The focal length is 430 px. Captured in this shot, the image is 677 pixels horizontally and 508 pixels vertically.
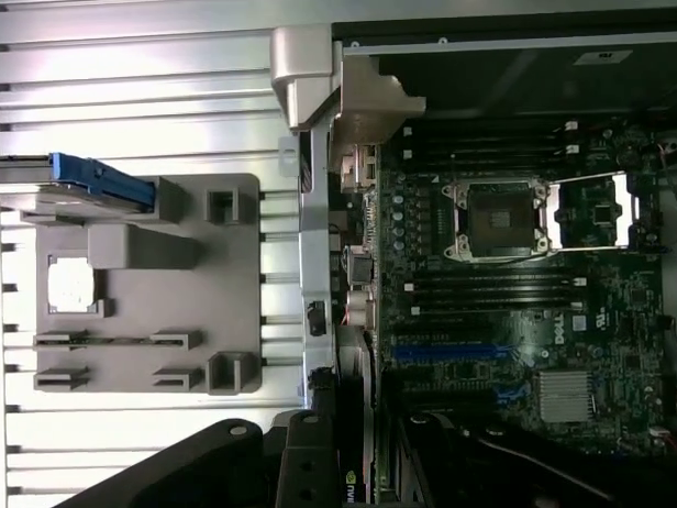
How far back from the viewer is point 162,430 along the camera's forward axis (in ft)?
1.351

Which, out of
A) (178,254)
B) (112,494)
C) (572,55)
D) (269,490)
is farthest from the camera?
(178,254)

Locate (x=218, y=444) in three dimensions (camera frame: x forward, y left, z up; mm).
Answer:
(92, 26, -41)

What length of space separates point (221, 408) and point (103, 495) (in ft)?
1.181

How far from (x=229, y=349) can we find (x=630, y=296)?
14.52 inches

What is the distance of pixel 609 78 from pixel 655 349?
23.9cm

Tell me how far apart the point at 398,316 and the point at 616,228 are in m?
0.191

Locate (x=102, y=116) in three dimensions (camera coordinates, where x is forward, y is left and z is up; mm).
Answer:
(425, 234, 137)

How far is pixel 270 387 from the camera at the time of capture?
40.9cm

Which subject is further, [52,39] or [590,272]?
[52,39]

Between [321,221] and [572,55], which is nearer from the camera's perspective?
[321,221]

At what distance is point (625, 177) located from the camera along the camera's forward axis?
34.0 cm

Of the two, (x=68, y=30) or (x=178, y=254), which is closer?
(x=178, y=254)

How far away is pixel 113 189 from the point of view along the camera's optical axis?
313 mm

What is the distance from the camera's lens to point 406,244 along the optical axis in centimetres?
39.1

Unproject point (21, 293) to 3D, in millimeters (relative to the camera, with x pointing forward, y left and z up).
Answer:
(423, 317, -39)

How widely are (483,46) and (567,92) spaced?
13.9 cm

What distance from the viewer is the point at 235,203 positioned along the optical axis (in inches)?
14.67

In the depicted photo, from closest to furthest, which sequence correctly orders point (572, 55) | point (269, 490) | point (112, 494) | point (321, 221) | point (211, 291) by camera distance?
point (112, 494) < point (269, 490) < point (321, 221) < point (572, 55) < point (211, 291)

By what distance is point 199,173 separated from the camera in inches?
16.53

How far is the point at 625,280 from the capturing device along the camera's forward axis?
1.269 feet

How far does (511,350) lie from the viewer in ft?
1.269

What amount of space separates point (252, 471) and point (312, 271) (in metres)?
0.153
